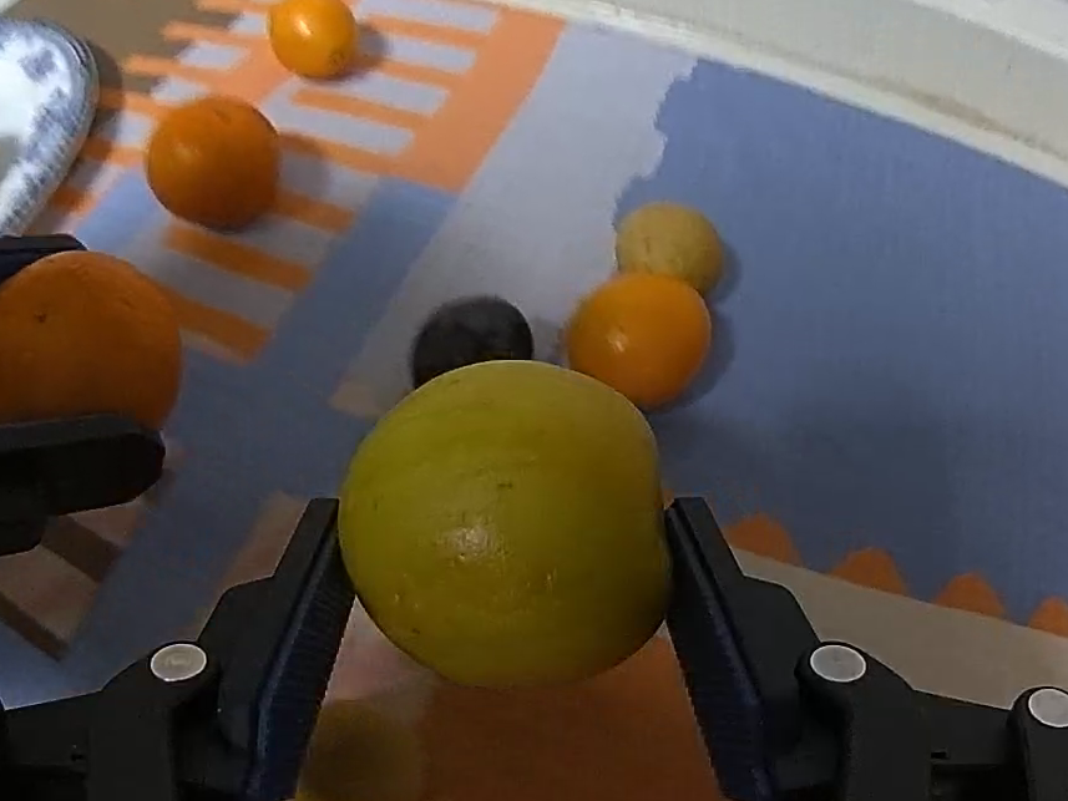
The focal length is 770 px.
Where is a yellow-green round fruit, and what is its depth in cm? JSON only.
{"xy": [505, 551], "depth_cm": 8.6}
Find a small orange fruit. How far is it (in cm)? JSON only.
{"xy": [214, 151], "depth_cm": 19.7}
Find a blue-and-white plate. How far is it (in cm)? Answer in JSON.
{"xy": [20, 84], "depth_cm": 26.0}
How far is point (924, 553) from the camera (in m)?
0.16
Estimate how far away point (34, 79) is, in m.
0.26
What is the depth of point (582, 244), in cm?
21.5
